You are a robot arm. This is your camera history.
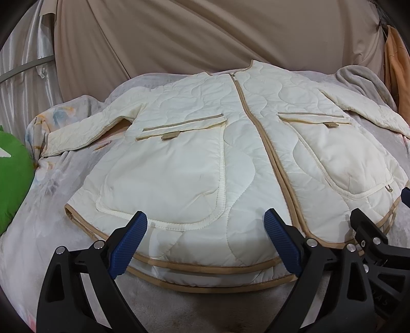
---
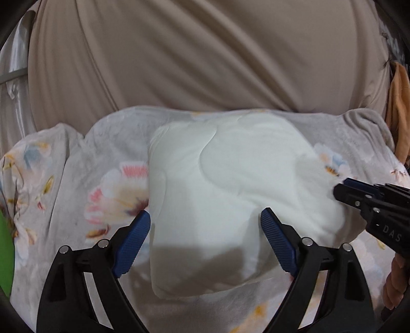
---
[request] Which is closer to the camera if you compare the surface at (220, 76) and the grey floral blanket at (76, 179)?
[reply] The grey floral blanket at (76, 179)
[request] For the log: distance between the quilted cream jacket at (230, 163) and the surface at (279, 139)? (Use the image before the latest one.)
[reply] 85 millimeters
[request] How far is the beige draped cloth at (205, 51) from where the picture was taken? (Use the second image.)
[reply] 324 millimeters
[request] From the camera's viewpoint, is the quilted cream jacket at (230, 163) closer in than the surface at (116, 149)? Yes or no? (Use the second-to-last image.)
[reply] Yes
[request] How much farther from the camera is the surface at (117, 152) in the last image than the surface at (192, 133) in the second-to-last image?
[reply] 118 millimeters
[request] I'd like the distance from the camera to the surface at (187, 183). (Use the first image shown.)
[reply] 154 millimeters
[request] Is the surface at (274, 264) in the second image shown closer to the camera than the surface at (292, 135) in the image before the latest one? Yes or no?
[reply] Yes
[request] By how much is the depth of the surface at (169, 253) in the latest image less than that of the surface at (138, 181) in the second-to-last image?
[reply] 55 millimeters
